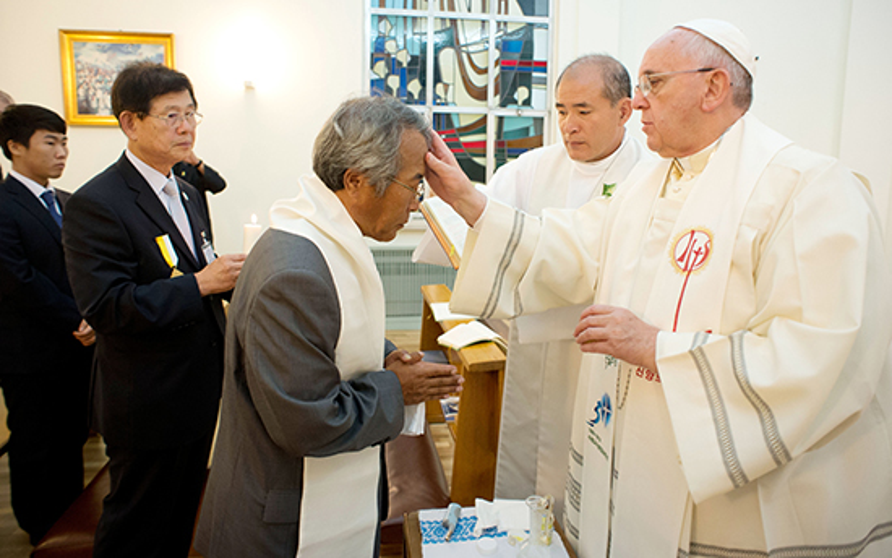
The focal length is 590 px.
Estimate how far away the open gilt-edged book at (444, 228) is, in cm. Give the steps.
Edge pixels: (421, 202), (460, 265)
Actual size: about 25.6 cm
Apparent size = sqrt((460 - 421)^2 + (265 - 202)^2) = 74 px
Depth = focal length * actual size / apparent size = 590 * 25.6 / 74 = 204.1 cm
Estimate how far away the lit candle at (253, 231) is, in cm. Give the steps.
Edge pixels: (256, 214), (245, 253)
Actual size: about 14.8 cm
Apparent size = sqrt((256 - 245)^2 + (253 - 214)^2) = 41 px
Depth = focal length * actual size / apparent size = 590 * 14.8 / 41 = 213.0 cm
